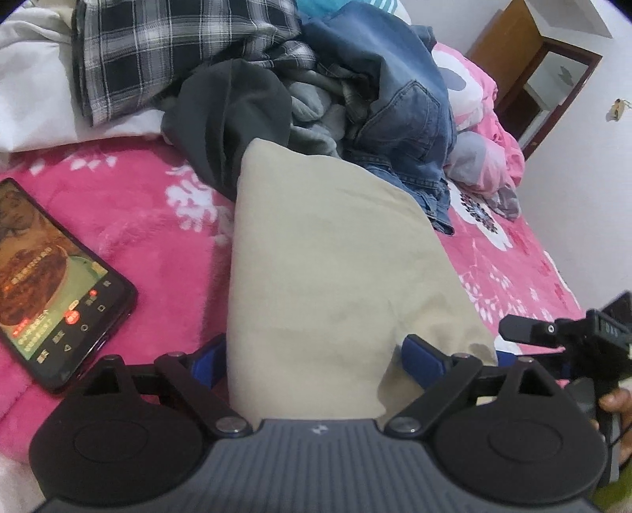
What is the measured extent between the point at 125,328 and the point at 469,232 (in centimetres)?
54.0

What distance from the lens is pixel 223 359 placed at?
11.9 cm

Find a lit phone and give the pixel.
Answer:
[47, 284]

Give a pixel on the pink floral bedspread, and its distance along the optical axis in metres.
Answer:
(150, 221), 0.165 metres

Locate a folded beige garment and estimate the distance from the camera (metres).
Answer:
(332, 268), 0.159 metres

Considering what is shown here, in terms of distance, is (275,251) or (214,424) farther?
(275,251)

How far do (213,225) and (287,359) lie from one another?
118mm

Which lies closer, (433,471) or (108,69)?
(433,471)

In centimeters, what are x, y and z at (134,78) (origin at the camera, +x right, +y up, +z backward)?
(-14.6, 15.3, -16.2)

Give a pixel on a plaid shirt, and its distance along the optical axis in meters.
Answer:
[166, 51], 0.170 meters

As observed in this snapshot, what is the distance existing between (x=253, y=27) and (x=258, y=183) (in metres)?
0.202

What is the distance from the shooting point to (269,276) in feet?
0.442

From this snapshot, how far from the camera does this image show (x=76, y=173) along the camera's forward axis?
15.5cm

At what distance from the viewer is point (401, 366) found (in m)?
0.139

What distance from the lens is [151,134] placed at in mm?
208

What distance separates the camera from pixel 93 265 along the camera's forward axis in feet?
0.417

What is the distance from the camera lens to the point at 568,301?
0.656 m

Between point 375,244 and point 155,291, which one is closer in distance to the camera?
point 155,291

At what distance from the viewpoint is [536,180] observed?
66.71 inches

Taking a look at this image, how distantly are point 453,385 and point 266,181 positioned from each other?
0.500 ft

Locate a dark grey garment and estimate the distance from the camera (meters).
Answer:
(229, 118), 0.213 meters

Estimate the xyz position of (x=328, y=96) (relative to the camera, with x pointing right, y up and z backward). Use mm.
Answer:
(13, 209, -309)
